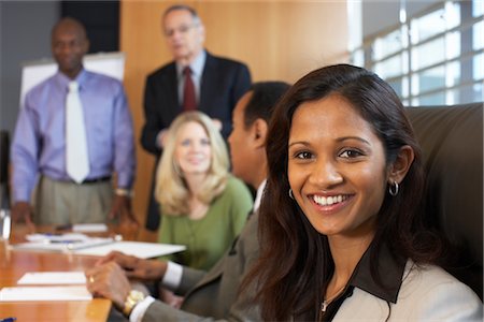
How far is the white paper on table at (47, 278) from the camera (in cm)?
217.8
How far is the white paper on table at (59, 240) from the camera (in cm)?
289.6
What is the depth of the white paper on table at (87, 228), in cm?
349.8
